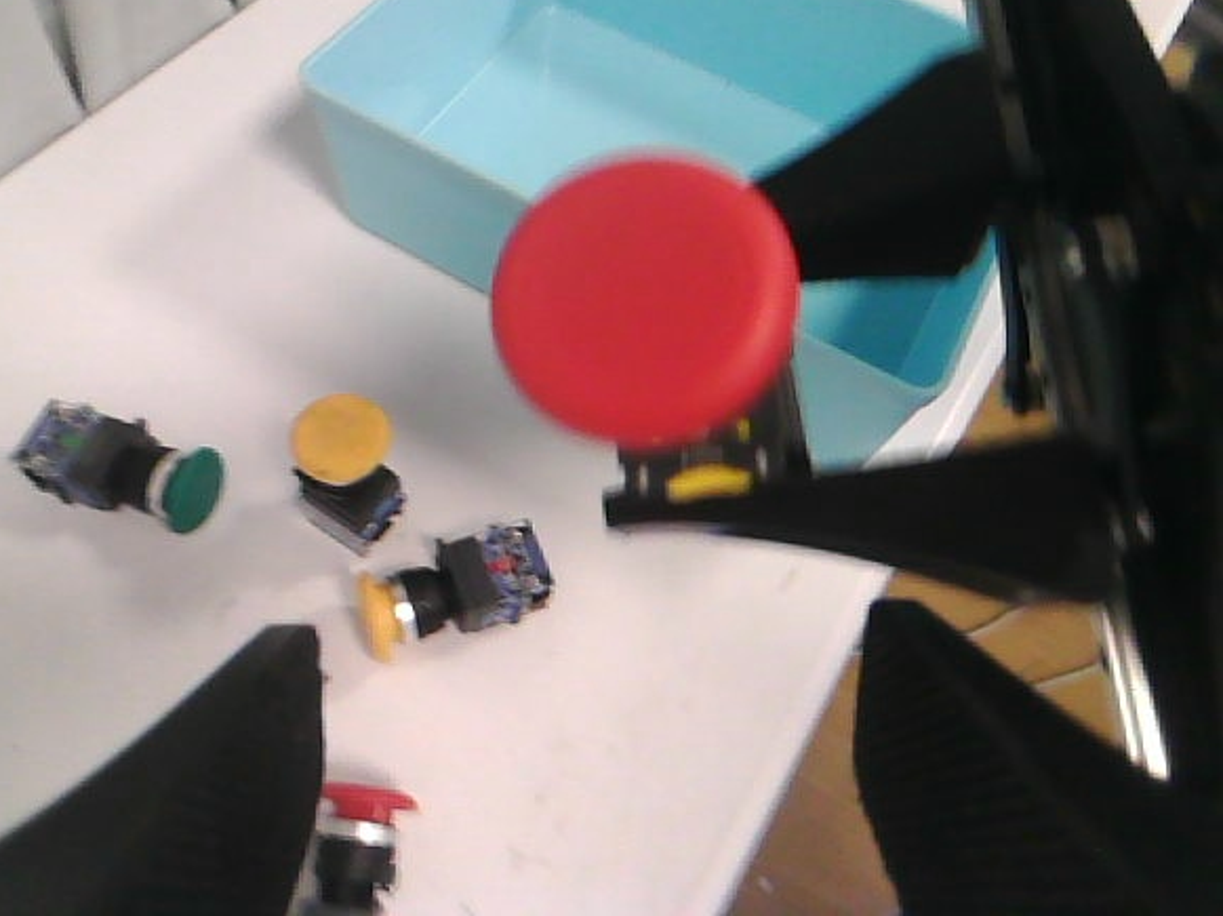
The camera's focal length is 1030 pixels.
**Ignore everything else; how wide is the red cap at pixel (645, 285)? A rough figure will do.**
4 centimetres

**I want to know how far the red cap at pixel (645, 285) is from the camera. A rough figure will do.**
15 centimetres

**Jaw opening for the yellow button at pixel (339, 432)? A rough figure will do.**
4 centimetres

**What length does the green button at pixel (190, 495) have? A rough figure will do.**
3 centimetres

